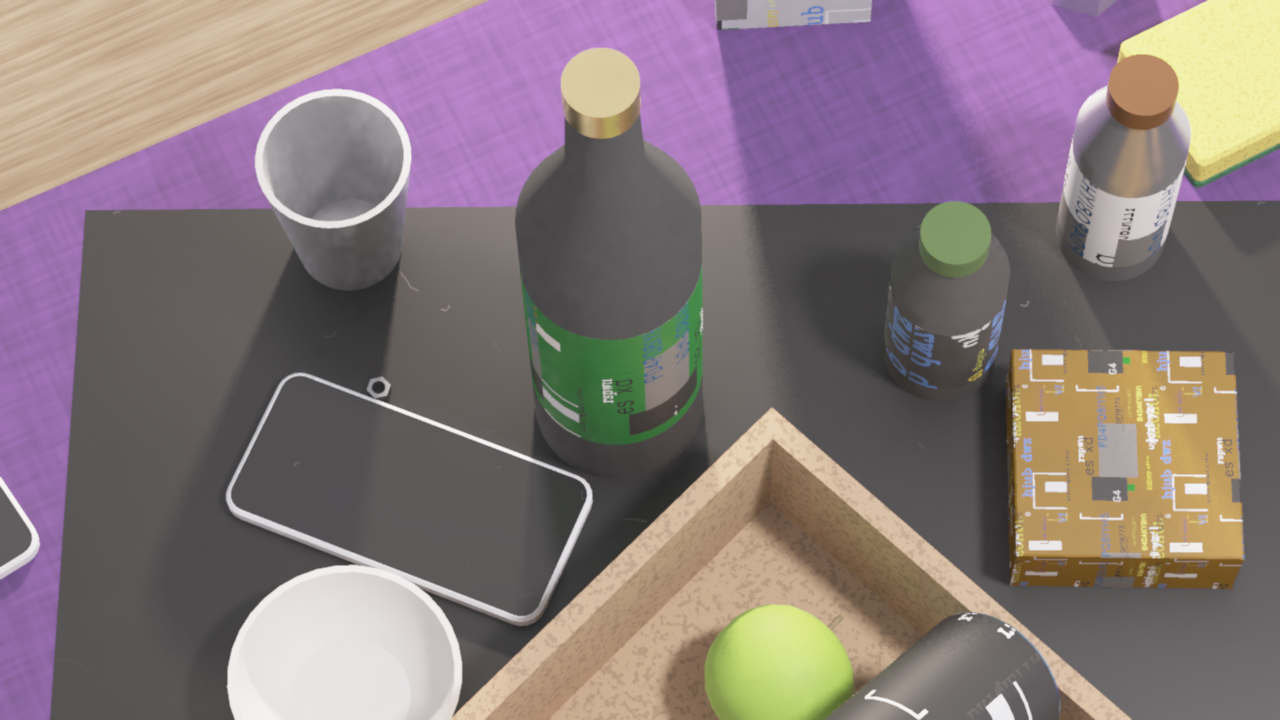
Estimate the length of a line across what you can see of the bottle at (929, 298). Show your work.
Actual size: about 5.0 cm
Opposite edges: (889, 292), (1003, 310)
Size in pixels = sqrt((1003 - 889)^2 + (310 - 292)^2) = 115 px
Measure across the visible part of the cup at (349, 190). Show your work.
Actual size: about 6.6 cm
Opposite edges: (259, 181), (406, 196)
Size in pixels = sqrt((406 - 259)^2 + (196 - 181)^2) = 148 px
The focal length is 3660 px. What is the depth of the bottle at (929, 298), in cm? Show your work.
Depth = focal length * actual size / size in pixels = 3660 * 5.0 / 115 = 159.1 cm
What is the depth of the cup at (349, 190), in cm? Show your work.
Depth = focal length * actual size / size in pixels = 3660 * 6.6 / 148 = 163.2 cm
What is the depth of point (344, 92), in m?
1.626
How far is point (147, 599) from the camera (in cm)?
162.1
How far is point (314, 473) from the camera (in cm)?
163.5
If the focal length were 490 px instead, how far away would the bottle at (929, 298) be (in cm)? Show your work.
Depth = focal length * actual size / size in pixels = 490 * 5.0 / 115 = 21.3 cm
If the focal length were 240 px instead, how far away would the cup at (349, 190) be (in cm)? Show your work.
Depth = focal length * actual size / size in pixels = 240 * 6.6 / 148 = 10.7 cm
